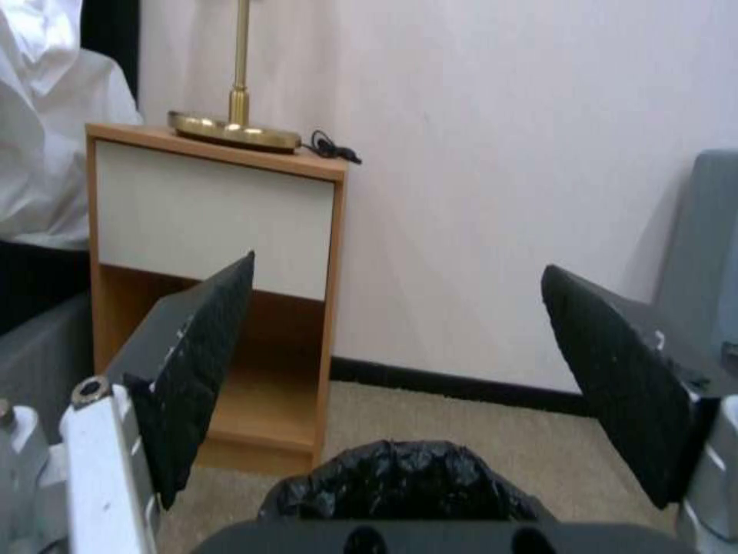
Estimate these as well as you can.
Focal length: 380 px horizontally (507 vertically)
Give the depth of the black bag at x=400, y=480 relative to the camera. 14.1 in.
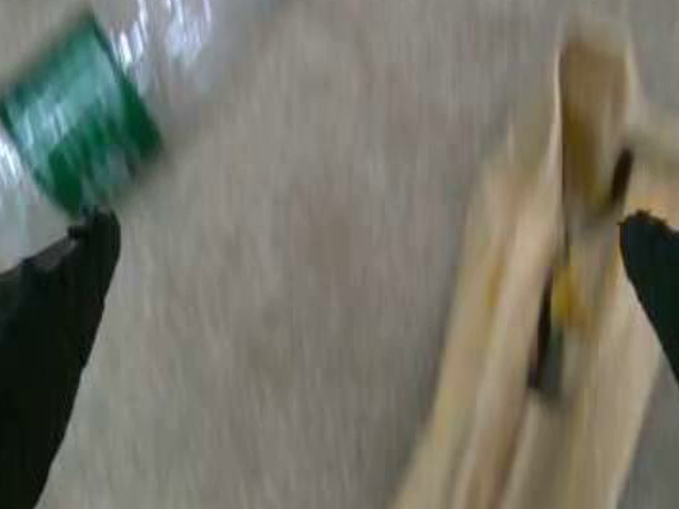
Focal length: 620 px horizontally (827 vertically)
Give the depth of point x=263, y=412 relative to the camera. 10.8 in.
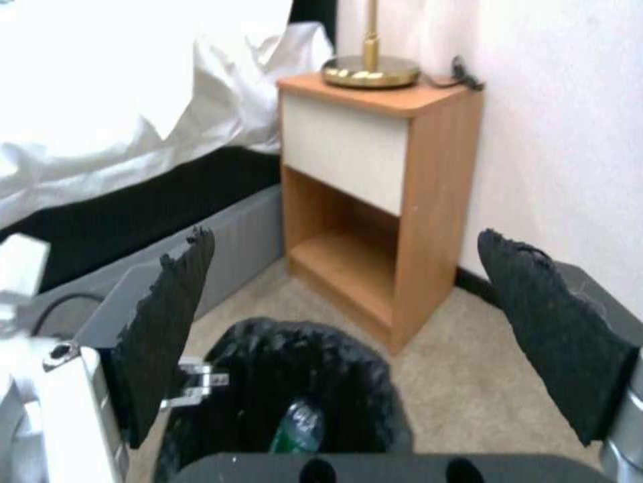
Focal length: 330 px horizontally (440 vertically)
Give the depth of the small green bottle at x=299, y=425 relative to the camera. 17.5 in.
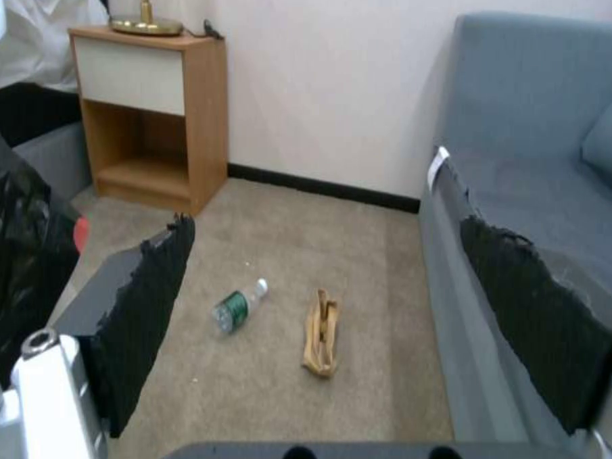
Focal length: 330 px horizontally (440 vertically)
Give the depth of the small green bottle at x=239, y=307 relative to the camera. 31.7 in.
